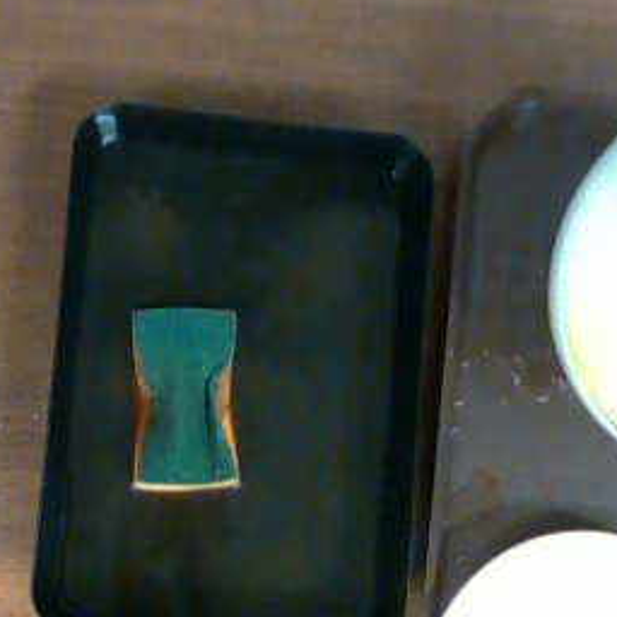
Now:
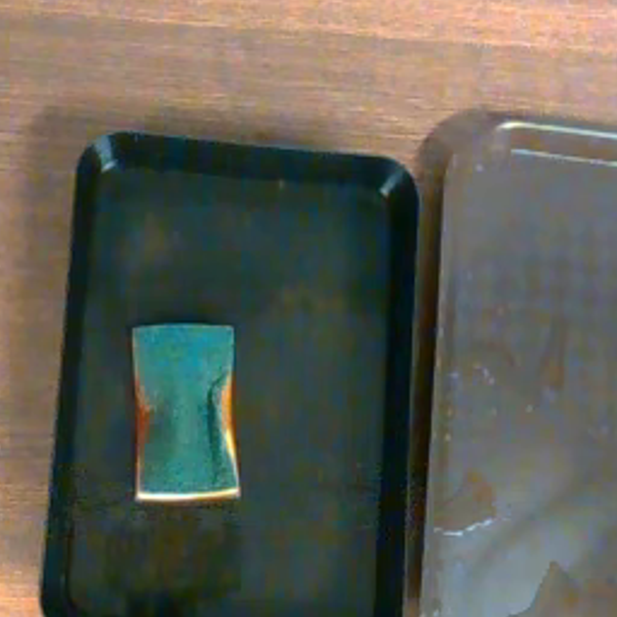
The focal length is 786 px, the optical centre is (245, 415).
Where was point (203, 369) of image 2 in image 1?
[204, 356]
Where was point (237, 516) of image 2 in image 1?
[235, 509]
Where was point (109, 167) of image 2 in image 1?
[109, 141]
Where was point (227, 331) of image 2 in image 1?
[230, 316]
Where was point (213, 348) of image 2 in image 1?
[214, 334]
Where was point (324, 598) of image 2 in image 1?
[324, 593]
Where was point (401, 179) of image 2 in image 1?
[414, 159]
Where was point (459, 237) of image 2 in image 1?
[474, 220]
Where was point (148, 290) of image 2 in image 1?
[147, 271]
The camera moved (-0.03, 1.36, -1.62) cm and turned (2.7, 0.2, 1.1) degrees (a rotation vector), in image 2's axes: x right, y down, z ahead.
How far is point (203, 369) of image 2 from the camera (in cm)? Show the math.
Match in image 1: (204, 356)
Lens distortion: small
With the camera's turn undone = (204, 356) rotated by (-2.7, -0.2, -1.1) degrees = (201, 394)
Shift in y = 394 − 369 = 25 px
Pixels from centre = 394 − 415 = -21 px
Depth = (focal length × move down − pixels from centre × move ahead) ÷ shift = (786 × 1.36 − (-21) × (-1.62)) ÷ 25 = (1068.96 − 34.02) ÷ 25 = 1034.94 ÷ 25 = 41.4 cm
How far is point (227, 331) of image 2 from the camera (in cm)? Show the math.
Match in image 1: (230, 316)
Lens distortion: small
With the camera's turn undone = (230, 316) rotated by (-2.7, -0.2, -1.1) degrees = (226, 354)
Shift in y = 354 − 331 = 23 px
Pixels from centre = 354 − 415 = -61 px
Depth = (focal length × move down − pixels from centre × move ahead) ÷ shift = (786 × 1.36 − (-61) × (-1.62)) ÷ 23 = (1068.96 − 98.82) ÷ 23 = 970.14 ÷ 23 = 42.2 cm
